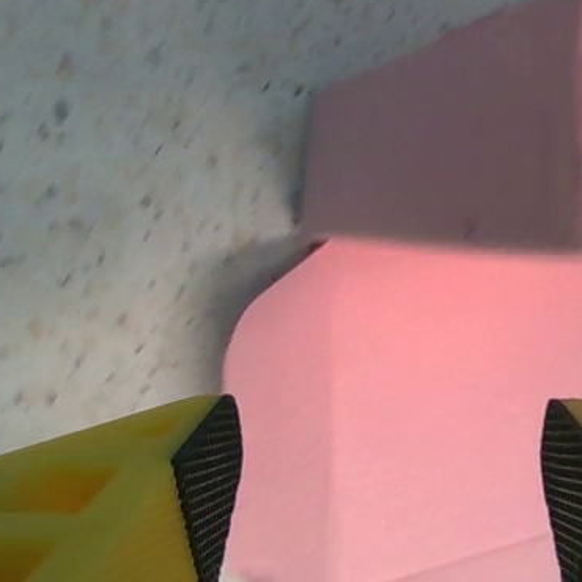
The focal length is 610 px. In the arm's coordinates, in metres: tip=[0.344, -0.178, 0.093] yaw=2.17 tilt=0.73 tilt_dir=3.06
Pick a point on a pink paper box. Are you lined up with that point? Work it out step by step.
Pink paper box: at (394, 373)
Where the gripper would land if it went straight down: (242, 351)
Error right in the image ≈ 0.046 m
Error up in the image ≈ -0.009 m
Image right, in the arm's axes = (cos(yaw), sin(yaw)) = (cos(2.17), sin(2.17)) = (-0.564, 0.826)
Image up, in the arm's axes = (-sin(yaw), cos(yaw)) = (-0.826, -0.564)
Move = error right * image right + error up * image up = 0.046 * (-0.564, 0.826) + (-0.009) * (-0.826, -0.564) = (-0.019, 0.043) m
New position = tip + move = (0.344, -0.178) + (-0.019, 0.043) = (0.325, -0.135) m
Distance to move = sqrt((-0.019)^2 + 0.043^2) = 0.047 m
Lined up (within 0.02 m)? 0.047 >= 0.02, so no
